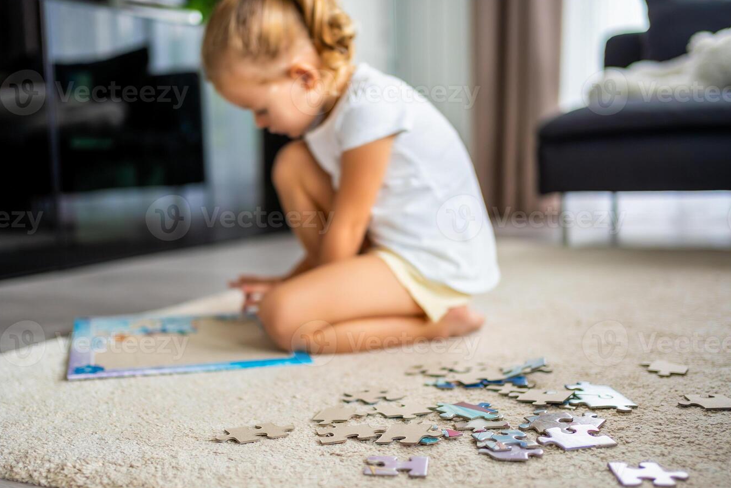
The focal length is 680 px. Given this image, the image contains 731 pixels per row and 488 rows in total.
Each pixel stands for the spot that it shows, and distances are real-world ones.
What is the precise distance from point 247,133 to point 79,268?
108 cm

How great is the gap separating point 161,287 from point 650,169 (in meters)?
1.49

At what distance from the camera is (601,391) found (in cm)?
90

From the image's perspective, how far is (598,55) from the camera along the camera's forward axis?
359 cm

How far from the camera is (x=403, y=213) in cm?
121

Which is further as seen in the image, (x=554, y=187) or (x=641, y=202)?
(x=641, y=202)

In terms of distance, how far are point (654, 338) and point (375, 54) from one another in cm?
312

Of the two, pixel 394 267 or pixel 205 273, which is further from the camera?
pixel 205 273

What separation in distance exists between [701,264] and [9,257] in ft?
6.58

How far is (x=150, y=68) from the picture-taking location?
8.05 ft

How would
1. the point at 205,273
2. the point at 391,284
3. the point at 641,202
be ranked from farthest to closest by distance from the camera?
the point at 641,202 → the point at 205,273 → the point at 391,284

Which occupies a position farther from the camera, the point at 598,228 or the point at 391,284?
the point at 598,228

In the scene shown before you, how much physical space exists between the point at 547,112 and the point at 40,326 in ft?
9.37

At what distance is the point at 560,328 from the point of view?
1.27m

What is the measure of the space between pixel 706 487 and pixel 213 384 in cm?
64

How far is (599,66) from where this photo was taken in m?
3.37

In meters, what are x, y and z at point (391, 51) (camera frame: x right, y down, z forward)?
(0.16, -1.17, 4.13)

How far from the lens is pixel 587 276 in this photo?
1811 mm

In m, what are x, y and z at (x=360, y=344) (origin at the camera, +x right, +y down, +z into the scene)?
(-0.01, 0.17, 1.17)

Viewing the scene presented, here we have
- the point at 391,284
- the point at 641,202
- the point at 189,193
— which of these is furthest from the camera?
the point at 641,202

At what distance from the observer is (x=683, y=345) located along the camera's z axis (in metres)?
1.12

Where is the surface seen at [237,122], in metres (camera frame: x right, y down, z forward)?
(-0.55, -0.53, 2.91)

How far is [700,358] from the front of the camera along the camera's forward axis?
1.04m
